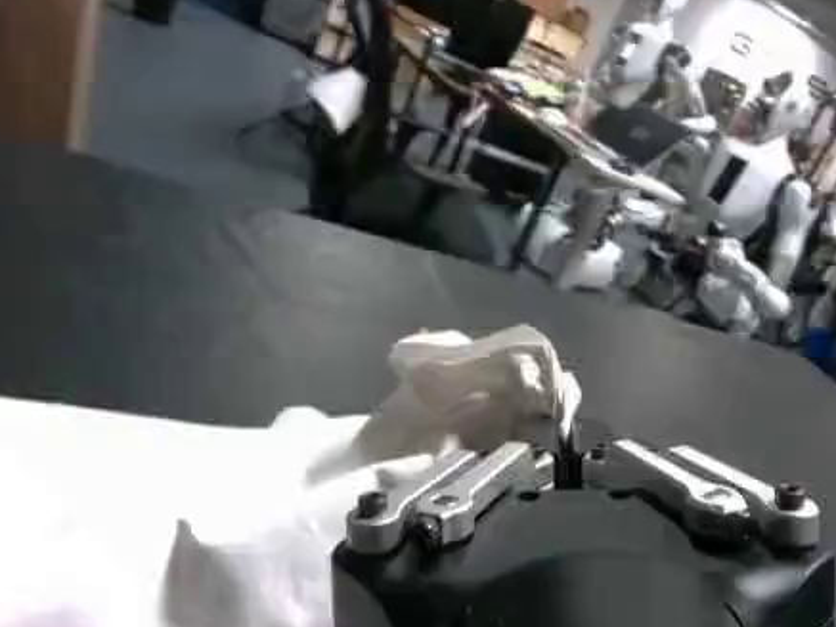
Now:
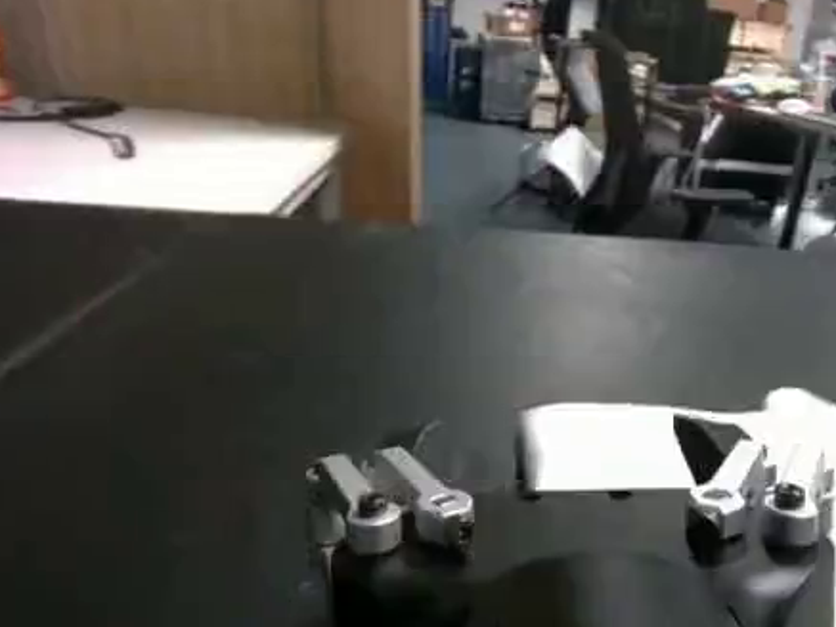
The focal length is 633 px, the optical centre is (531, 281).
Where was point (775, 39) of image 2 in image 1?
[572, 47]
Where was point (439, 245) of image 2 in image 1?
[20, 163]
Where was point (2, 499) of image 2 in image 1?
out of view
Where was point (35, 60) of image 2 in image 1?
out of view
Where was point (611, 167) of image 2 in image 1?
[357, 131]
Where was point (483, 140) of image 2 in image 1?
[257, 52]
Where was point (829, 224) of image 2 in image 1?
[566, 232]
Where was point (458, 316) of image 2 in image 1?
out of view
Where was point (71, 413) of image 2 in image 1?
out of view
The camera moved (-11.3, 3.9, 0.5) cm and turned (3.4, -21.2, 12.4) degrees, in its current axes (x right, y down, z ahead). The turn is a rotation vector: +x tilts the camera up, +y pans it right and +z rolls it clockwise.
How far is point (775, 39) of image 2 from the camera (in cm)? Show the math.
Same point in image 1: (572, 47)
Lens distortion: small
Without the rotation = (572, 47) rotated by (-3.4, 21.2, -12.4) degrees = (766, 42)
Parallax in x = 766 − 775 = -9 px, too small to triangulate
Depth by eye ≈ 617.5 cm
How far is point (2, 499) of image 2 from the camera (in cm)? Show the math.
Same point in image 1: out of view, so can't triangulate
Depth by eye ≈ 25.9 cm
